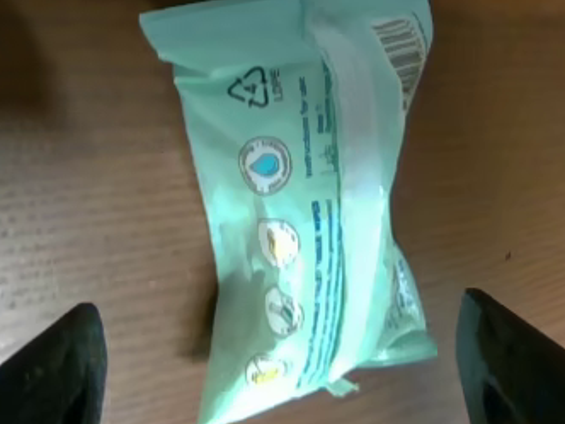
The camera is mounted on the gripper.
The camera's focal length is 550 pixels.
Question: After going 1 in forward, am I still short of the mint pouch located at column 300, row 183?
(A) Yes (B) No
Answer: (A)

